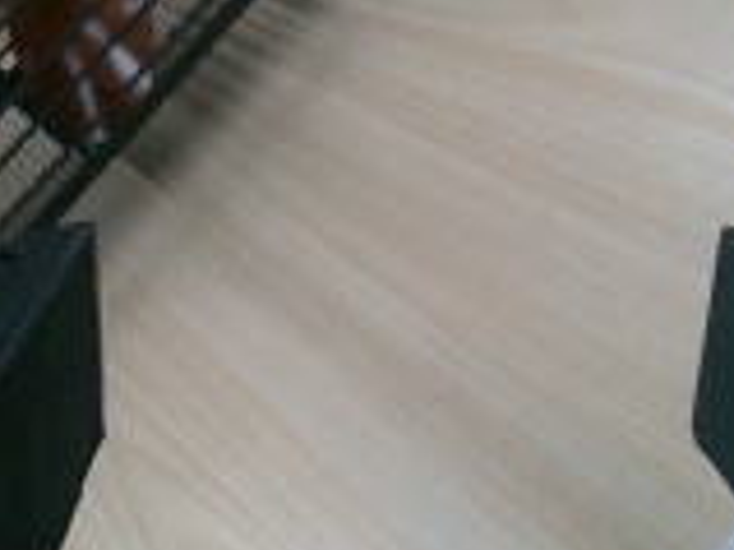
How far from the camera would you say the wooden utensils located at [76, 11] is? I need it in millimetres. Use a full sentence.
Measured from the camera, the wooden utensils located at [76, 11] is 278 millimetres away.
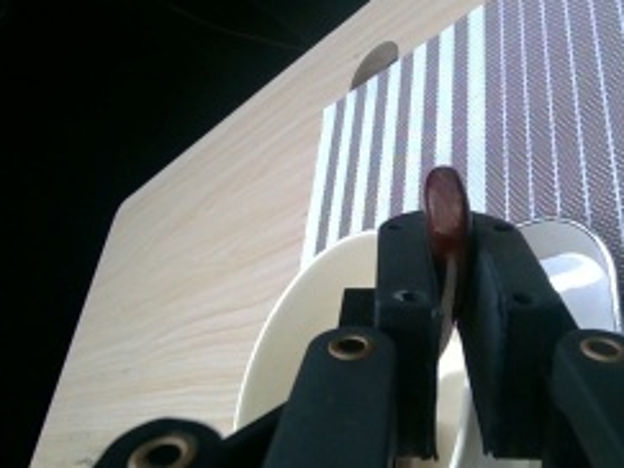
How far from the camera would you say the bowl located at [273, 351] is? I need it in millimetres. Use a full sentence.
Measured from the camera, the bowl located at [273, 351] is 239 millimetres away.
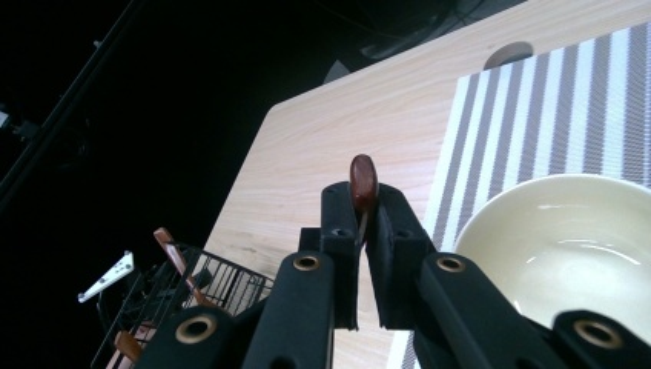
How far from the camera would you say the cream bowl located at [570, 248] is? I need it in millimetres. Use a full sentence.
Measured from the camera, the cream bowl located at [570, 248] is 218 millimetres away.
